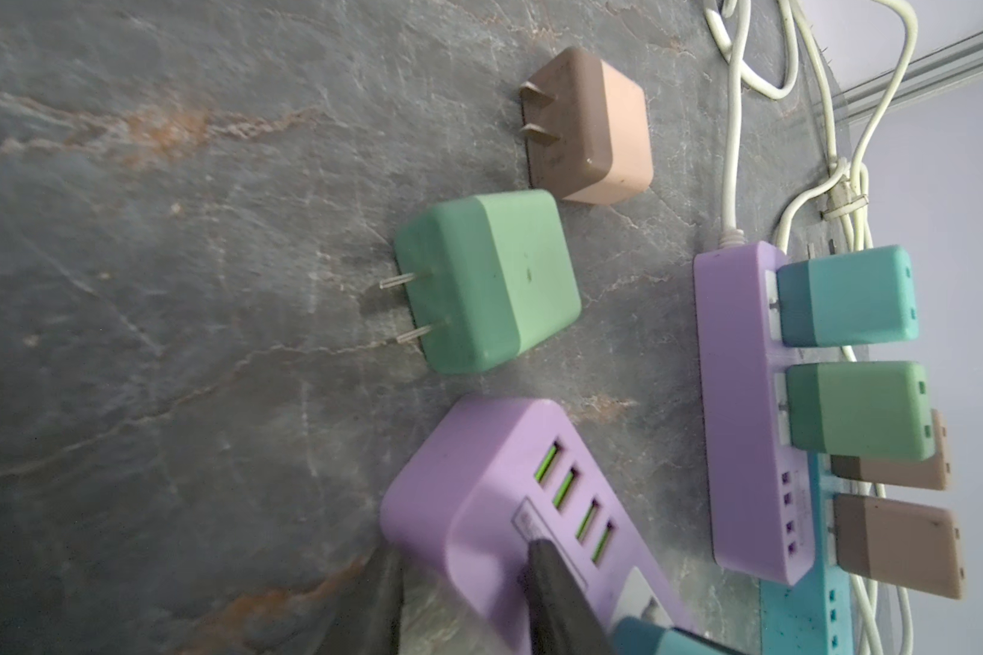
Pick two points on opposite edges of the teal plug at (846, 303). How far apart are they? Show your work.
Actual size ≈ 4.0 cm
Edges: (842, 255), (851, 344)
Size in pixels = √((851 − 842)² + (344 − 255)²) = 89 px
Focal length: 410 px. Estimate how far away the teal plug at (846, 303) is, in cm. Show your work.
Depth = focal length × actual size / size in pixels = 410 × 4.0 / 89 = 18.4 cm
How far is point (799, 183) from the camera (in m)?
0.369
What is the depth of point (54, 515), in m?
0.073
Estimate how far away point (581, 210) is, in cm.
17.3
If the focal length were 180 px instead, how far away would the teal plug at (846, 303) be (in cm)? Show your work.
Depth = focal length × actual size / size in pixels = 180 × 4.0 / 89 = 8.1 cm
